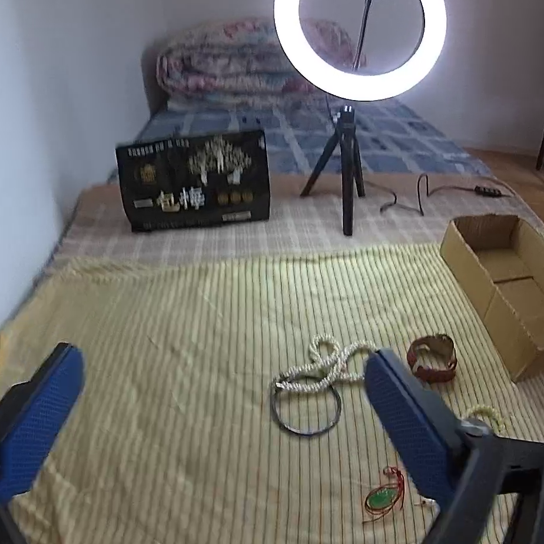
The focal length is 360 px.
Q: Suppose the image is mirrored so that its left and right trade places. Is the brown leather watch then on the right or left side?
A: Left.
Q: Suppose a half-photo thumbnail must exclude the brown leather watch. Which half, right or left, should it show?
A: Left.
